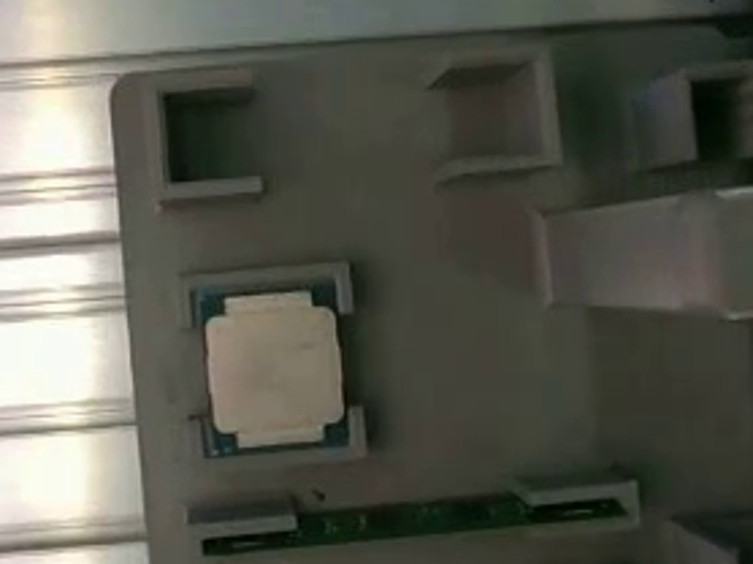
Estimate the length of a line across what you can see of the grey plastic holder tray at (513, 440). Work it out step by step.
Actual size ≈ 21.0 cm
Opposite edges: (132, 376), (740, 325)
Apparent size = √((740 - 132)² + (376 - 325)²) = 610 px
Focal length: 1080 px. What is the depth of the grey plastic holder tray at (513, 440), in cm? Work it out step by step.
Distance from the camera = focal length × actual size / apparent size = 1080 × 21.0 / 610 = 37.2 cm
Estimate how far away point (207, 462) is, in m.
0.350
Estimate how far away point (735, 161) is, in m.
0.370
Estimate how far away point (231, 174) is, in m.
0.365
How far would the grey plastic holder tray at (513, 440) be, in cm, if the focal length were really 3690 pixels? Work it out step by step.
Distance from the camera = focal length × actual size / apparent size = 3690 × 21.0 / 610 = 127.0 cm
